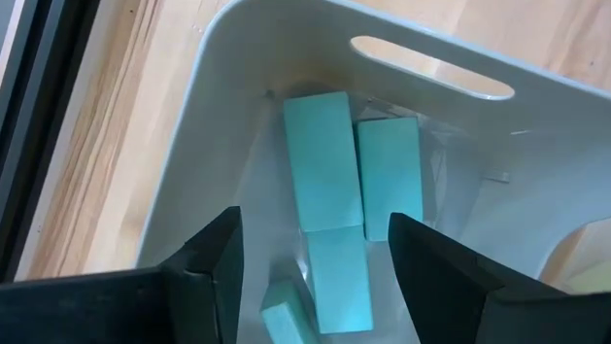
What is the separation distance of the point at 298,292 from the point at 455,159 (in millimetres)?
111

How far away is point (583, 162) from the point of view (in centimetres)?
10.7

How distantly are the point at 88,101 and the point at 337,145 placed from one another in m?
0.14

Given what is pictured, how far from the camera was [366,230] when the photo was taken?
15.9cm

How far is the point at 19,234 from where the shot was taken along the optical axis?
18.4cm

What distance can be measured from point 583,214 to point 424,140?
76 mm

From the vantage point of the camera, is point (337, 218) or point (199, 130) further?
point (337, 218)

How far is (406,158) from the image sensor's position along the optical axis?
15.3 centimetres

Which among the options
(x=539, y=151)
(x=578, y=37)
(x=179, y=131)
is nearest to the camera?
(x=179, y=131)

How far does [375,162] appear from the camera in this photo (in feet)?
0.51

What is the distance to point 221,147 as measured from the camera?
0.13m

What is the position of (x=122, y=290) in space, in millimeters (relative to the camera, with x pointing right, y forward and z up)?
(-22, 38, -14)

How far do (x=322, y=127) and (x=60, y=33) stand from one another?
145 mm

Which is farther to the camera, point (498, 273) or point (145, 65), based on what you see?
point (145, 65)

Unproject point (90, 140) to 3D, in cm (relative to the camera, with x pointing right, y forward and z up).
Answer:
(-12.3, 18.0, 1.8)

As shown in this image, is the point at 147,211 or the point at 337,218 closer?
the point at 337,218

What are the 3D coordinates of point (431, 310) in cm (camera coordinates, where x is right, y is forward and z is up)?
(3.1, 7.6, -3.4)

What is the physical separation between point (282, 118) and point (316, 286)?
89mm

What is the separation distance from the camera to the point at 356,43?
0.17 meters

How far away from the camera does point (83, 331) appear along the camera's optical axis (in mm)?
39

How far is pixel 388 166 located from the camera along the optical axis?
0.15 m

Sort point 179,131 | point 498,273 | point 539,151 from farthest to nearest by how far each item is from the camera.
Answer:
point 539,151, point 179,131, point 498,273

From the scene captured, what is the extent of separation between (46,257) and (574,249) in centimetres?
30.3
